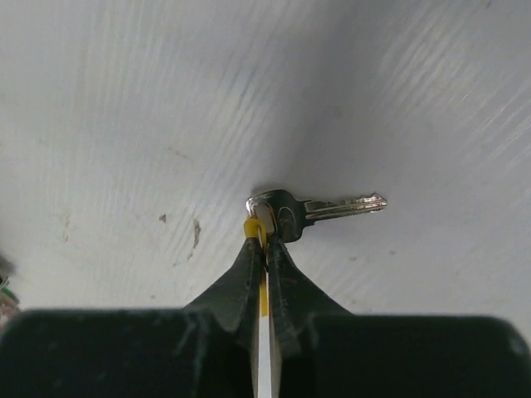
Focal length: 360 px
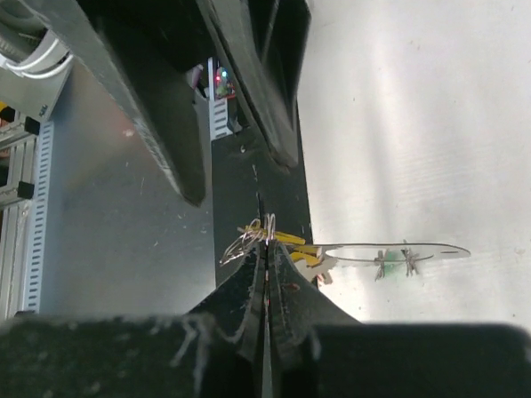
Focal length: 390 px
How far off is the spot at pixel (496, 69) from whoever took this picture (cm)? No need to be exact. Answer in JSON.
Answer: {"value_cm": 37}
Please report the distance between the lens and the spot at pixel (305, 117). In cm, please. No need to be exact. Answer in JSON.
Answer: {"value_cm": 46}
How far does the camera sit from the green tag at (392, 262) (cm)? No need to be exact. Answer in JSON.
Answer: {"value_cm": 38}
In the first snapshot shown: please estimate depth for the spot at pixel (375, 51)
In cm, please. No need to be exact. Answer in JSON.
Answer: {"value_cm": 10}
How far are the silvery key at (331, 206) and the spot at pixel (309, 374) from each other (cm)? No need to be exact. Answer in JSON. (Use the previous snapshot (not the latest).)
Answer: {"value_cm": 11}
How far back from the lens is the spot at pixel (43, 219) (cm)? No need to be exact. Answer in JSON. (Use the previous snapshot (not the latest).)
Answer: {"value_cm": 18}
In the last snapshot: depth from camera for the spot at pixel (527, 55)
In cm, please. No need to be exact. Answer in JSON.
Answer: {"value_cm": 36}
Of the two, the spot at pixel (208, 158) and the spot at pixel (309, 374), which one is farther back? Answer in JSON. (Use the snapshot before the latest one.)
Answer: {"value": "spot at pixel (208, 158)"}
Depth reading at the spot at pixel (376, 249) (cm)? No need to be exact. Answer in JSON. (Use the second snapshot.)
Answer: {"value_cm": 39}
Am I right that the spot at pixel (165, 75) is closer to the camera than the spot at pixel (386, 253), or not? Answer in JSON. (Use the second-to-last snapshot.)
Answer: {"value": true}
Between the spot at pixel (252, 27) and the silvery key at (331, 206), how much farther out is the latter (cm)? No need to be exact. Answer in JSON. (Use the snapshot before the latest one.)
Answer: {"value_cm": 3}
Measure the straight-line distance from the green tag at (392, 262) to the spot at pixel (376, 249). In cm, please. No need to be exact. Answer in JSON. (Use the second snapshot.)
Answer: {"value_cm": 2}
